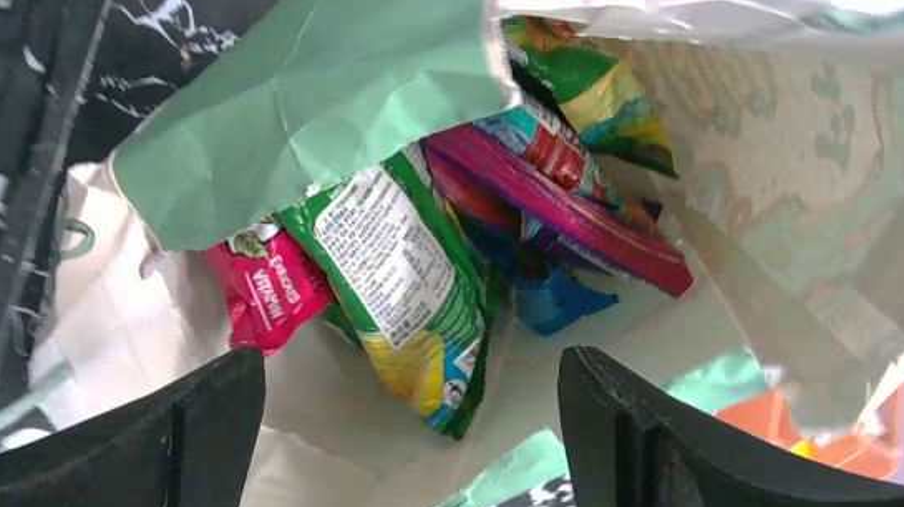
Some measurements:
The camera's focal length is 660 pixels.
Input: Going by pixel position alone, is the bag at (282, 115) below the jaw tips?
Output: No.
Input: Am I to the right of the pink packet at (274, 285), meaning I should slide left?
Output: Yes.
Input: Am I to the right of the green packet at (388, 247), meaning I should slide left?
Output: Yes.
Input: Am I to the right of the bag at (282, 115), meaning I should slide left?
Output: Yes.
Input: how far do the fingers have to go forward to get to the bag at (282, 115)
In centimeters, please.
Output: Looks like 4.2 cm.
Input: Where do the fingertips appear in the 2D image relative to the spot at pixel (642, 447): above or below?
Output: The fingertips appear above the spot at pixel (642, 447) in the 2D image.
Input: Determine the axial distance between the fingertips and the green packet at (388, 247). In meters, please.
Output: Still 0.065 m.
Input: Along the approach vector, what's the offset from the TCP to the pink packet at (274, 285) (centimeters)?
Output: Roughly 4.9 cm.
